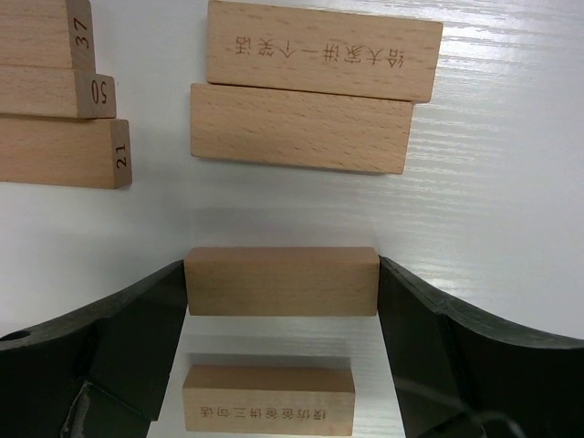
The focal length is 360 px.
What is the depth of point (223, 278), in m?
0.138
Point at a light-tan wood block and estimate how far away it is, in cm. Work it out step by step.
Location: (225, 399)
Edges: (183, 398), (354, 403)
Size in pixels = √((354 - 183)² + (403 - 398)²) = 171 px
Physical size ≈ 7.4 cm
Depth = focal length × physical size / size in pixels = 360 × 7.4 / 171 = 15.6 cm
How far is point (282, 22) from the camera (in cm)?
11.4
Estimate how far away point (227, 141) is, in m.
0.125
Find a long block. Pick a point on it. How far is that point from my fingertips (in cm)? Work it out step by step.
Where the fingertips would meet: at (281, 268), depth ≈ 14.9 cm
Long block: at (242, 123), depth ≈ 12.3 cm
Ahead = object depth - fingertip depth = 12.3 - 14.9 = -2.6 cm
Right of the fingertips ≈ -1.2 cm
Down from the fingertips ≈ -5.3 cm
Straight-line distance = √(ahead² + right² + down²) = √((-2.6)² + (-1.2)² + (-5.3)²) = 6.0 cm
